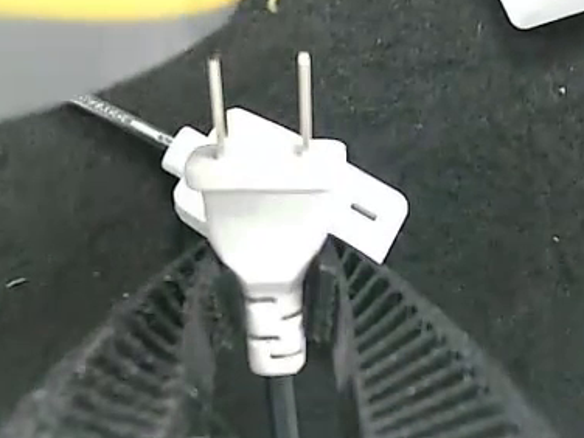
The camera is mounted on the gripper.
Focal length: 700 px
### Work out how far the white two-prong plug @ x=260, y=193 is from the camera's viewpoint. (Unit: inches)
Approximately 4.4 inches.

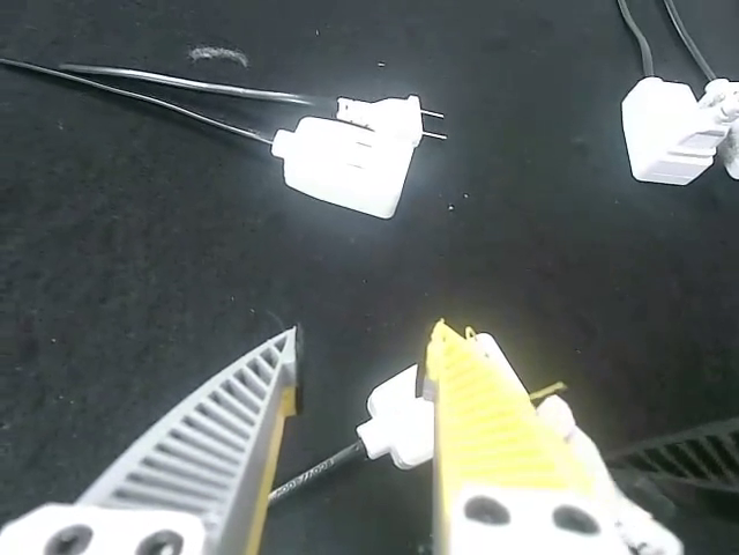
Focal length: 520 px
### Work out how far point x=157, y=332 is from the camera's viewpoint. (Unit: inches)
Approximately 7.4 inches.

